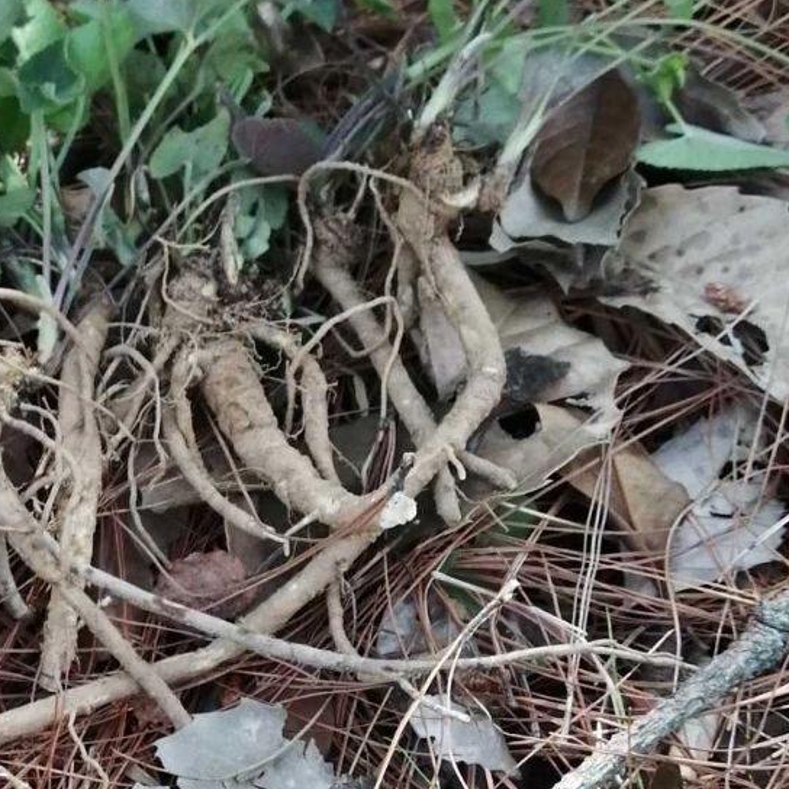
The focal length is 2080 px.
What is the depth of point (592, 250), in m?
0.608
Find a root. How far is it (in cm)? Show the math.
Position in the image: (76, 483)
Opposite edges: (58, 686), (99, 303)
Span in pixels = √((99 − 58)² + (686 − 303)²) = 385 px
Real span ≈ 10.7 cm
Depth = focal length × real span / span in pixels = 2080 × 10.7 / 385 = 57.8 cm
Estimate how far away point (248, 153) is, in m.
0.605
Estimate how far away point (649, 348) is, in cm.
61.4
